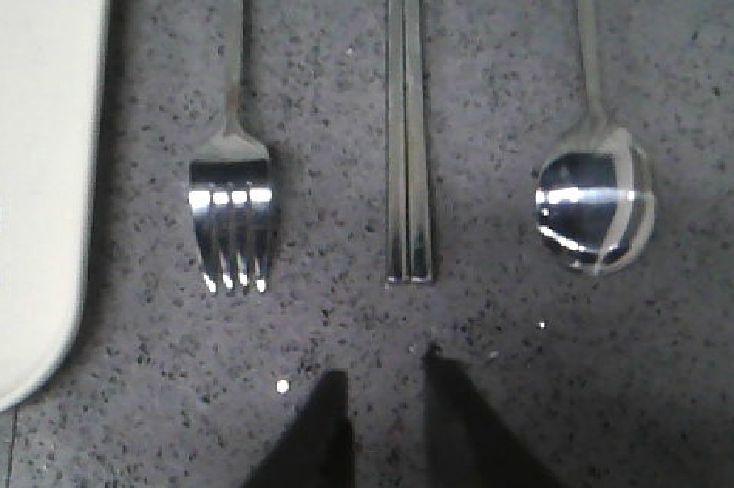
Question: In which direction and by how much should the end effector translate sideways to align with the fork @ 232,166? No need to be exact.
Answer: 2in to the left

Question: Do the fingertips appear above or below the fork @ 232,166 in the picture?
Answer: below

